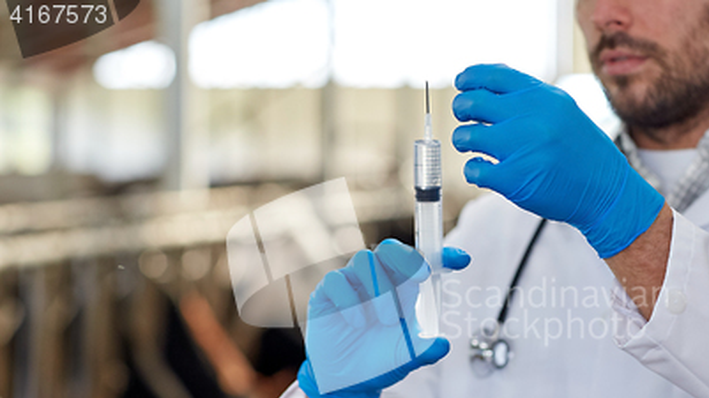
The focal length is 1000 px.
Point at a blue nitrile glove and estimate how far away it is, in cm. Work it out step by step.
Position in the image: (550, 158)
Opposite edges: (455, 82), (644, 230)
Apparent span = sqrt((644 - 455)**2 + (230 - 82)**2) = 240 px
True span ~ 19.4 cm
Distance = focal length * true span / apparent span = 1000 * 19.4 / 240 = 80.8 cm
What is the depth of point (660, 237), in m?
0.825
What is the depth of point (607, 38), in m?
1.013
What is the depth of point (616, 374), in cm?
100.1
